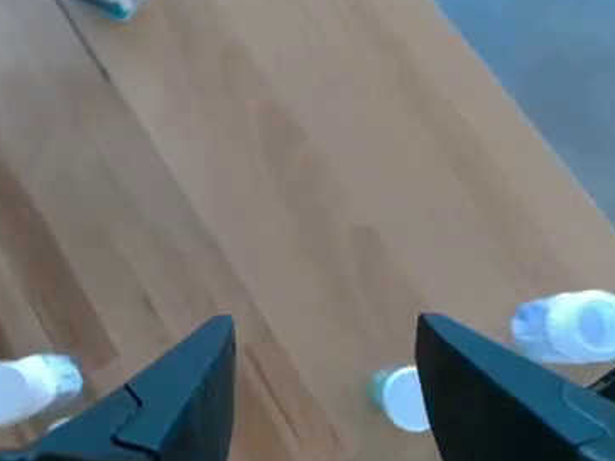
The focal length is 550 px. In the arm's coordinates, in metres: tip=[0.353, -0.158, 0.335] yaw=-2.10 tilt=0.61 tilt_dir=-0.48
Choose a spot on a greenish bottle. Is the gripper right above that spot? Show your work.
Greenish bottle: at (402, 397)
Spot straight below the gripper: (314, 366)
Error right in the image ≈ 0.036 m
Error up in the image ≈ -0.015 m
Image right, in the arm's axes = (cos(yaw), sin(yaw)) = (cos(-2.10), sin(-2.10)) = (-0.505, -0.863)
Image up, in the arm's axes = (-sin(yaw), cos(yaw)) = (0.863, -0.505)
Move = error right × image right + error up × image up = 0.036 × (-0.505, -0.863) + (-0.015) × (0.863, -0.505) = (-0.031, -0.023) m
Goal = tip + move = (0.353, -0.158) + (-0.031, -0.023) = (0.322, -0.181) m
Length of the move = √((-0.031)² + (-0.023)²) = 0.039 m
Lined up (within 0.02 m)? 0.039 ≥ 0.02, so no
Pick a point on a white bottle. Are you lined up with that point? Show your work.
White bottle: at (571, 325)
Spot straight below the gripper: (314, 366)
Error right in the image ≈ 0.115 m
Error up in the image ≈ 0.016 m
Image right, in the arm's axes = (cos(yaw), sin(yaw)) = (cos(-2.10), sin(-2.10)) = (-0.505, -0.863)
Image up, in the arm's axes = (-sin(yaw), cos(yaw)) = (0.863, -0.505)
Move = error right × image right + error up × image up = 0.115 × (-0.505, -0.863) + 0.016 × (0.863, -0.505) = (-0.044, -0.107) m
Goal = tip + move = (0.353, -0.158) + (-0.044, -0.107) = (0.309, -0.265) m
Length of the move = √((-0.044)² + (-0.107)²) = 0.116 m
Lined up (within 0.02 m)? 0.116 ≥ 0.02, so no
